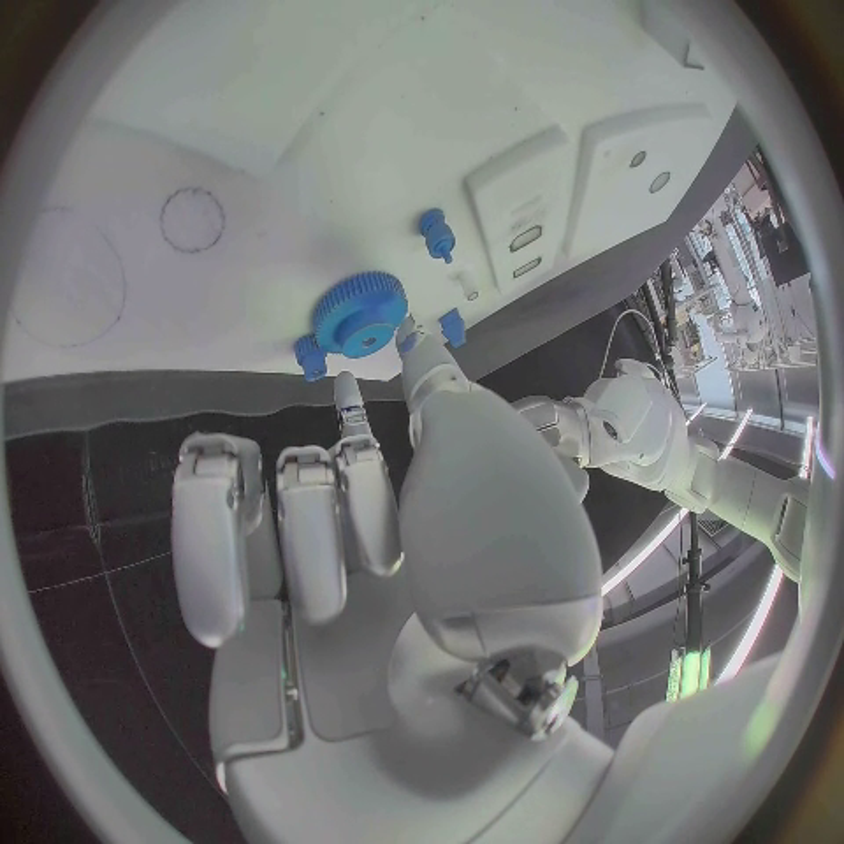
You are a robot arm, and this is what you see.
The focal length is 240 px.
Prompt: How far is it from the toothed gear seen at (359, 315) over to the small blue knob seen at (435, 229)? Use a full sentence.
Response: Between the toothed gear seen at (359, 315) and the small blue knob seen at (435, 229), the distance is 5.5 cm.

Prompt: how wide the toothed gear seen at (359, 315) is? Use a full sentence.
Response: The real-world width of the toothed gear seen at (359, 315) is close to 5.5 cm.

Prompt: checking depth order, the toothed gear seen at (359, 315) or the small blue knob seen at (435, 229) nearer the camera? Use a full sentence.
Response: Of the toothed gear seen at (359, 315) and the small blue knob seen at (435, 229), the one in front from the camera's view is the small blue knob.

